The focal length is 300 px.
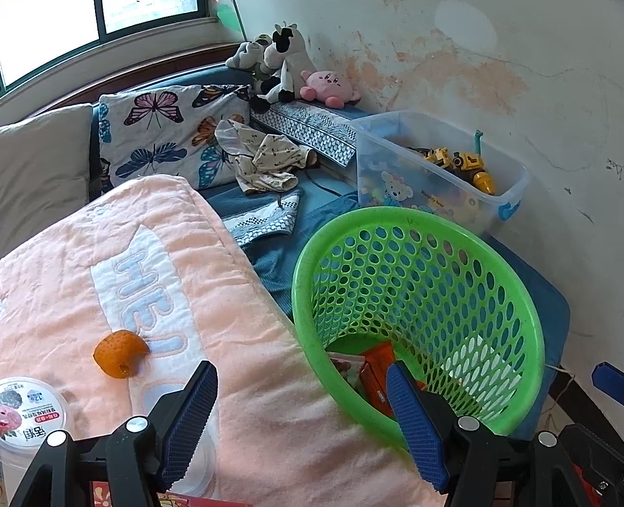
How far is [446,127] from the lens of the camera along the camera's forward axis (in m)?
0.77

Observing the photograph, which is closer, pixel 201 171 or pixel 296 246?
pixel 296 246

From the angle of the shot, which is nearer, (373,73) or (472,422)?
(472,422)

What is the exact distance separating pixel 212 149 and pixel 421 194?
0.68 metres

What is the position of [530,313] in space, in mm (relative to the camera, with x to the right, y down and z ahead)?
(239, 56, 257)

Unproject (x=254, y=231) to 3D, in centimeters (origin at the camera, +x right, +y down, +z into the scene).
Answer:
(-14.5, -5.7, 75.1)

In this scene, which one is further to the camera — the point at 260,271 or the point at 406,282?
the point at 260,271

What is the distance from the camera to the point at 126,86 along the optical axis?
1.01 m

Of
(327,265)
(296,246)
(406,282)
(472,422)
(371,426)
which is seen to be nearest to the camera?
(472,422)

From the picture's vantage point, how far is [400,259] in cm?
37.3

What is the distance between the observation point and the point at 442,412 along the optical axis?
0.07m

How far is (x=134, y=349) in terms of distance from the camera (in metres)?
0.20

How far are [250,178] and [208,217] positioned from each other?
58.8 centimetres

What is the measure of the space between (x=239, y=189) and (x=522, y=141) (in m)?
0.85

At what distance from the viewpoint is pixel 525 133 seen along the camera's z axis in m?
0.59

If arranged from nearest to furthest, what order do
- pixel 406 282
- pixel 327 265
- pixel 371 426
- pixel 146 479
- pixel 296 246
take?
pixel 146 479
pixel 371 426
pixel 327 265
pixel 406 282
pixel 296 246

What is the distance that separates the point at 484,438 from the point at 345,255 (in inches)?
10.96

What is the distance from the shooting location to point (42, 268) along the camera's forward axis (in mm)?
279

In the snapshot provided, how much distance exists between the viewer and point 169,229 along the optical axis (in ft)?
1.06

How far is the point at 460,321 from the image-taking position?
35.9 cm

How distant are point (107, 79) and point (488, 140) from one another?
1497 mm

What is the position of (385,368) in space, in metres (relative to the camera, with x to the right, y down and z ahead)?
(0.116, 0.175, 0.429)

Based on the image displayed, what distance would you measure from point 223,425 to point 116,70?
71.58 inches
